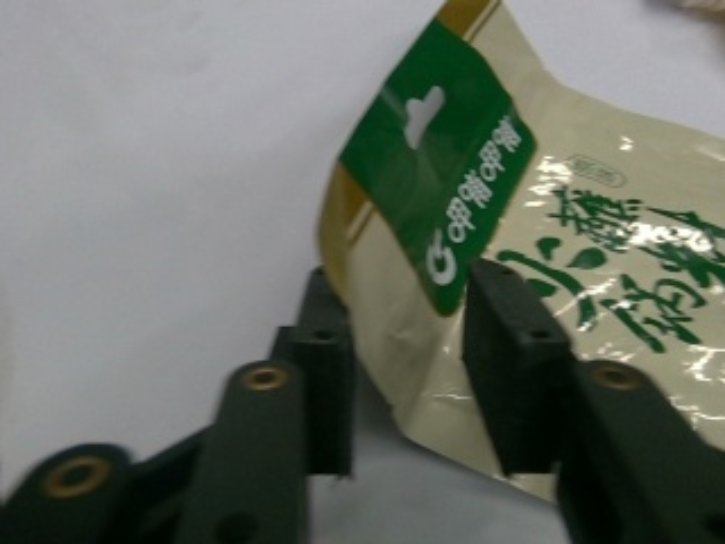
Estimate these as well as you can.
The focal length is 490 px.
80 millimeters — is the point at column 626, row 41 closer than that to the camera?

no

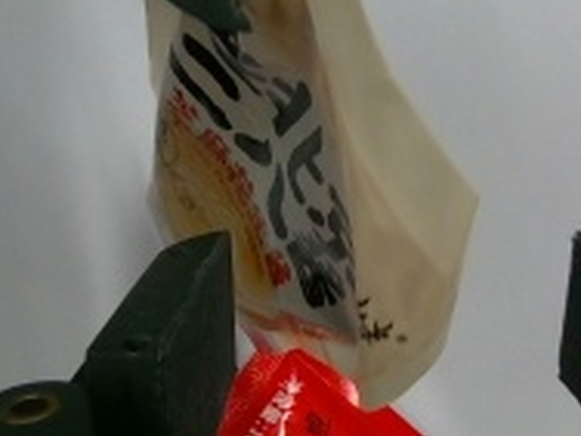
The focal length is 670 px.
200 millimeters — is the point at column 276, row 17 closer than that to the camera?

yes

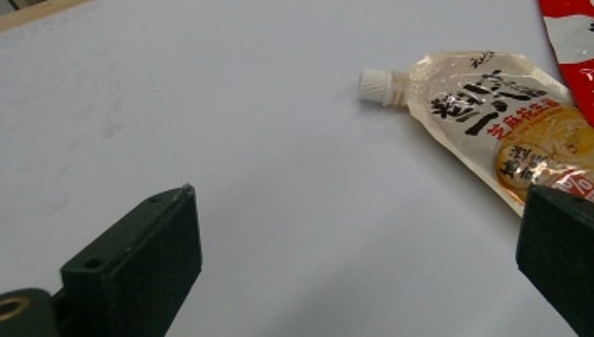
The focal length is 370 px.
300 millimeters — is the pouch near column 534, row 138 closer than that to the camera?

yes

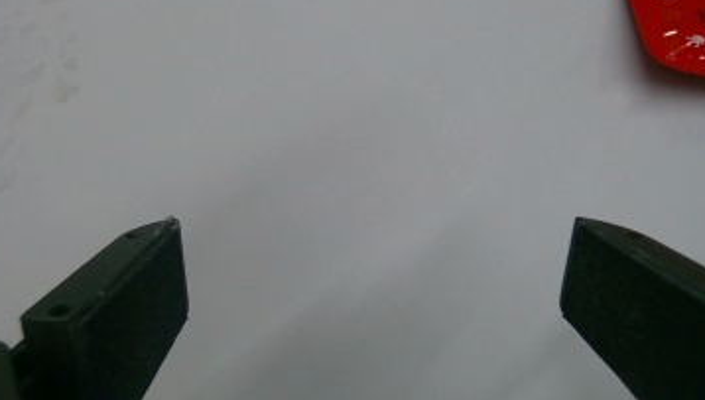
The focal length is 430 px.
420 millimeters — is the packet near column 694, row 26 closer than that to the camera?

yes

